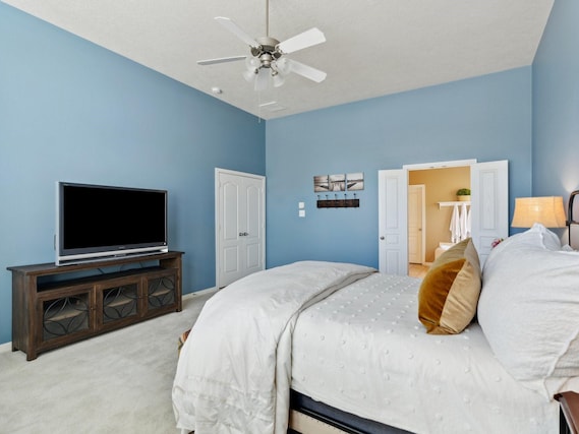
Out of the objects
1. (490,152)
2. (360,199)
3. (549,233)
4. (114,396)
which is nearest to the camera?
(549,233)

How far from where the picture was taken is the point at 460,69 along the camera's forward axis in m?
3.74

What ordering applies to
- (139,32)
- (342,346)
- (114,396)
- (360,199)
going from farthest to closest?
(360,199) > (139,32) > (114,396) > (342,346)

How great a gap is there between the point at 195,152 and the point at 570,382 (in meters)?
4.58

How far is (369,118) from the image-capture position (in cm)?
478

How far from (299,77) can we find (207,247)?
9.60 ft

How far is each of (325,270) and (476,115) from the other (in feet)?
11.2

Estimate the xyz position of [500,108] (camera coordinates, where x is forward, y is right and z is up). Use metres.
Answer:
(3.80, 2.85, 1.47)

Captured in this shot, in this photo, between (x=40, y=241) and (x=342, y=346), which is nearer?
(x=342, y=346)

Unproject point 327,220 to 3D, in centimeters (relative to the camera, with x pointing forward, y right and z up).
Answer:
(524, 69, -6)

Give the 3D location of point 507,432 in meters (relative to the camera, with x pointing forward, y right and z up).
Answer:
(0.99, 0.77, -0.76)

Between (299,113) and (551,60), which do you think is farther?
(299,113)

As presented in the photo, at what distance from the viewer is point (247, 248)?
18.0 feet

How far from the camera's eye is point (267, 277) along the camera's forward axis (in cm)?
208

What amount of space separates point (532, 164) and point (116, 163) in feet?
17.0

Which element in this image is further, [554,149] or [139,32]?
[139,32]

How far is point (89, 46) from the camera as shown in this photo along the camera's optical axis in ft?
10.9

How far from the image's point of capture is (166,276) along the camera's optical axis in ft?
12.1

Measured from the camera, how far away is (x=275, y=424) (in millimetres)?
1429

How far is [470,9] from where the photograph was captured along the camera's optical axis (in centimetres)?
264

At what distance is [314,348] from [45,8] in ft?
12.5

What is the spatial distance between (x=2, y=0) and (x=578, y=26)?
468 cm

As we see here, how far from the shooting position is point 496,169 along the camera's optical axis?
3744 millimetres
